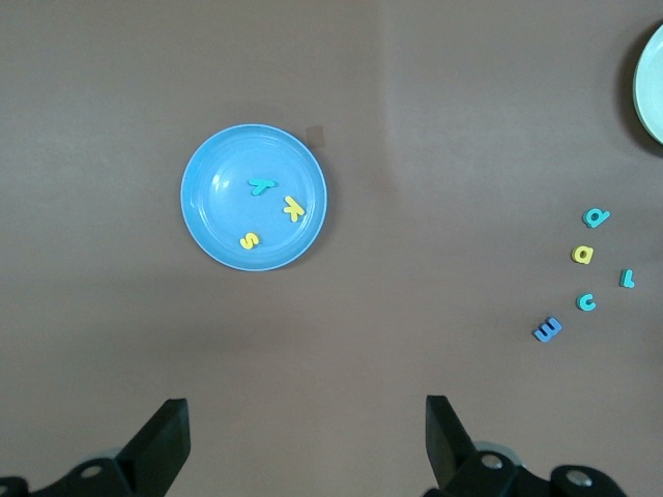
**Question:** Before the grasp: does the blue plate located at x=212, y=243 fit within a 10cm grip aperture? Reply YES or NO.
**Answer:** NO.

